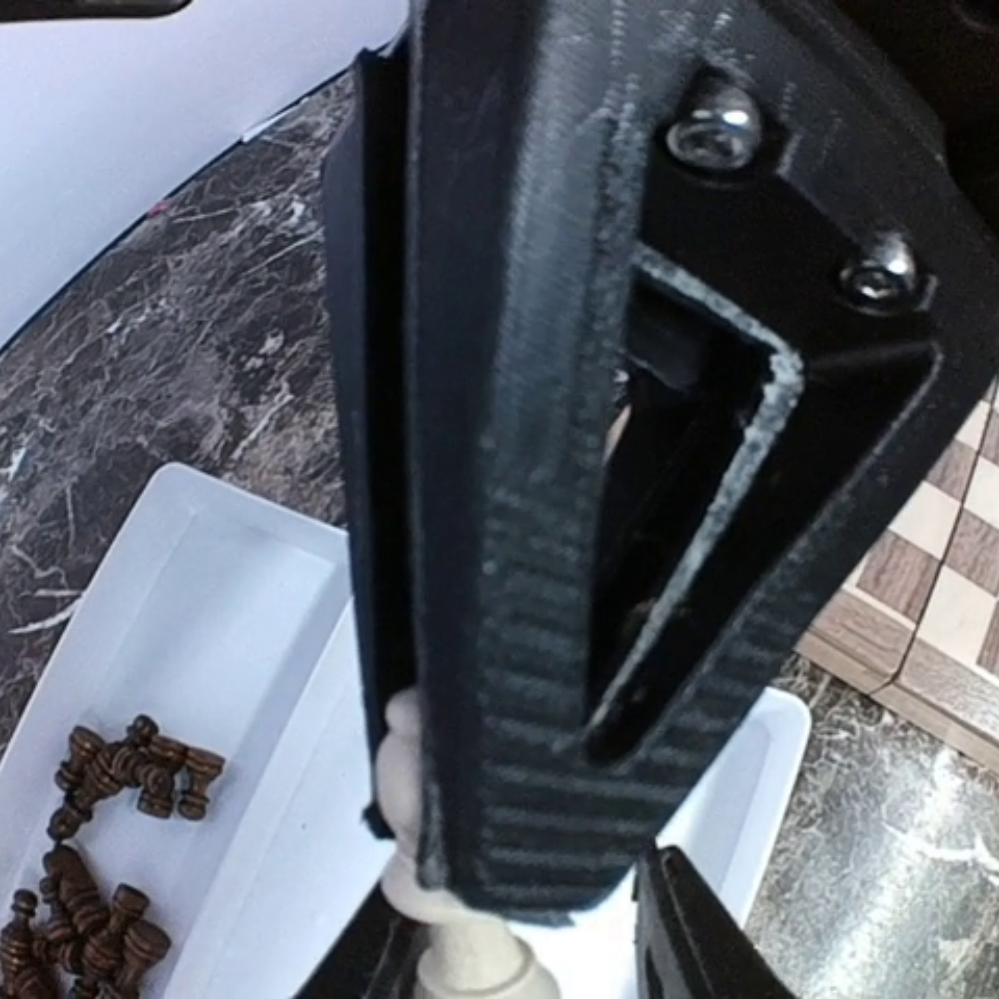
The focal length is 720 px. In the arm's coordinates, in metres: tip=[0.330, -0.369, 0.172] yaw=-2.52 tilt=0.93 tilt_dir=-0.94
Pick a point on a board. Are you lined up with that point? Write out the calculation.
Board: pixel (948, 623)
Spot straight below the gripper: (539, 881)
Gap right in the image ≈ 0.157 m
Gap up in the image ≈ 0.076 m
Image right, in the arm's axes = (cos(yaw), sin(yaw)) = (cos(-2.52), sin(-2.52)) = (-0.813, -0.582)
Image up, in the arm's axes = (-sin(yaw), cos(yaw)) = (0.582, -0.813)
Move = gap right × image right + gap up × image up = 0.157 × (-0.813, -0.582) + 0.076 × (0.582, -0.813) = (-0.083, -0.153) m
Target = tip + move = (0.330, -0.369) + (-0.083, -0.153) = (0.247, -0.522) m
Distance to move = √((-0.083)² + (-0.153)²) = 0.174 m
Lined up (within 0.02 m)? 0.174 ≥ 0.02, so no
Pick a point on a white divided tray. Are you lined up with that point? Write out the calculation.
White divided tray: pixel (213, 625)
Spot straight below the gripper: (539, 881)
Gap right in the image ≈ -0.134 m
Gap up in the image ≈ 0.092 m
Image right, in the arm's axes = (cos(yaw), sin(yaw)) = (cos(-2.52), sin(-2.52)) = (-0.813, -0.582)
Image up, in the arm's axes = (-sin(yaw), cos(yaw)) = (0.582, -0.813)
Move = gap right × image right + gap up × image up = -0.134 × (-0.813, -0.582) + 0.092 × (0.582, -0.813) = (0.162, 0.003) m
Target = tip + move = (0.330, -0.369) + (0.162, 0.003) = (0.492, -0.366) m
Distance to move = √(0.162² + 0.003²) = 0.162 m
Lined up (within 0.02 m)? 0.162 ≥ 0.02, so no
